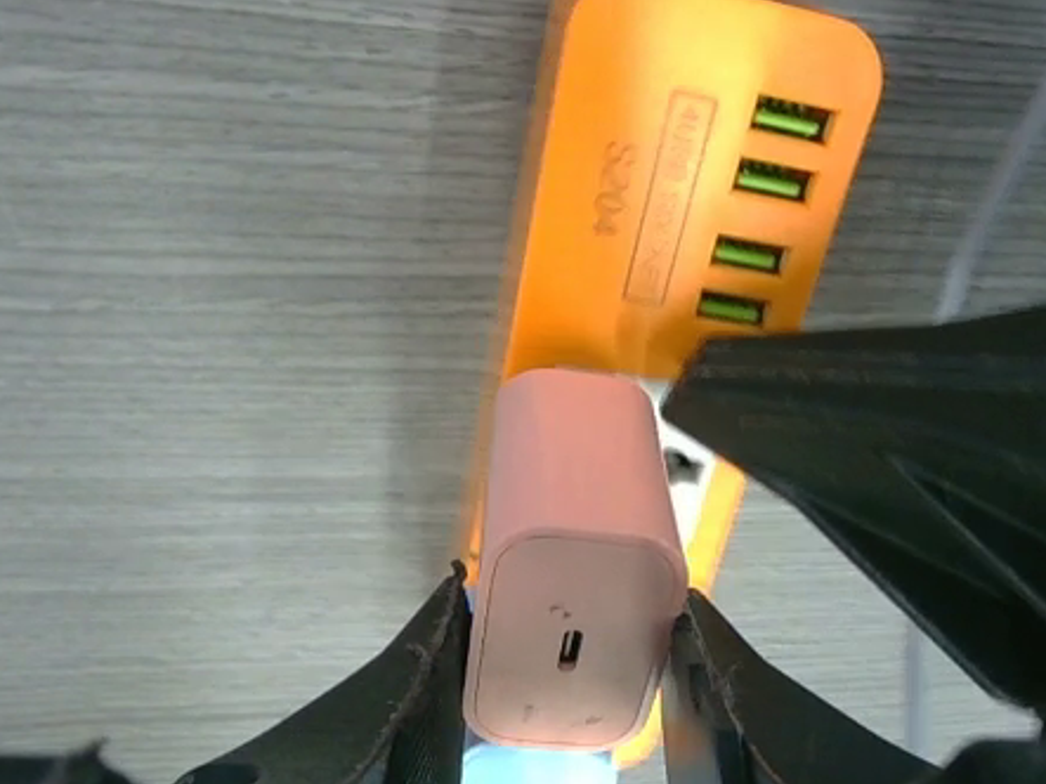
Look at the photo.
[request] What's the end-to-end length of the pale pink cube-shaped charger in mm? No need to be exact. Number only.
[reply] 58
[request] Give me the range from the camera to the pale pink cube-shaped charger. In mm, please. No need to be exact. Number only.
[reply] 121
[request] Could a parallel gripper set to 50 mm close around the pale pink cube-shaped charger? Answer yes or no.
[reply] Yes
